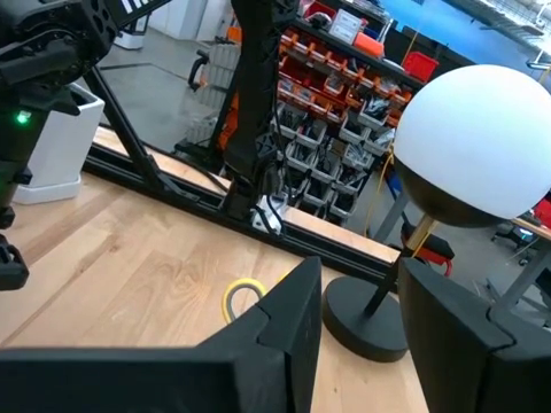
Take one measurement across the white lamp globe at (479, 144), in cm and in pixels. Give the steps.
Physical span ≈ 18.4 cm
Opposite edges: (479, 65), (479, 226)
Span in the image = 226 - 65 = 161 px
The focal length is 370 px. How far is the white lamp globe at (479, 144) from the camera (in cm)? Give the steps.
Depth = focal length * physical span / span in the image = 370 * 18.4 / 161 = 42.3 cm
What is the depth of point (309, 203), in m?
2.34
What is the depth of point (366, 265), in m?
0.70
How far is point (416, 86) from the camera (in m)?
2.10
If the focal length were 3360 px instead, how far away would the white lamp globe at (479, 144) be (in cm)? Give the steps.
Depth = focal length * physical span / span in the image = 3360 * 18.4 / 161 = 384.0 cm
